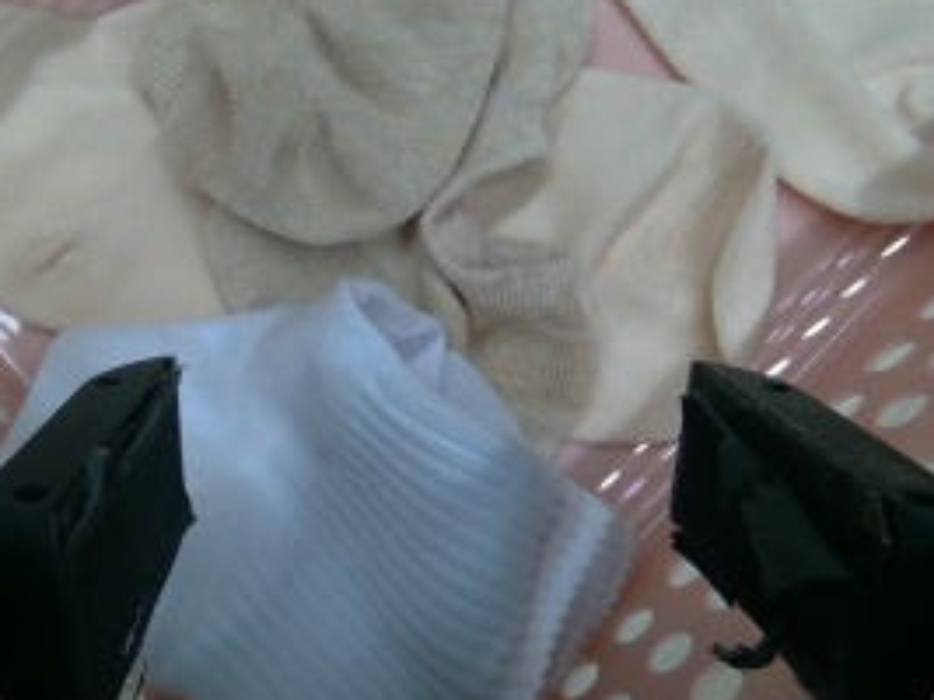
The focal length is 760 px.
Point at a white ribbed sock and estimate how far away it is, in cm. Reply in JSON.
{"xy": [393, 544], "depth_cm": 11.8}
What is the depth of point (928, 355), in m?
0.144
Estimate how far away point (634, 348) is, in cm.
16.8
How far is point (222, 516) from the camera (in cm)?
13.3
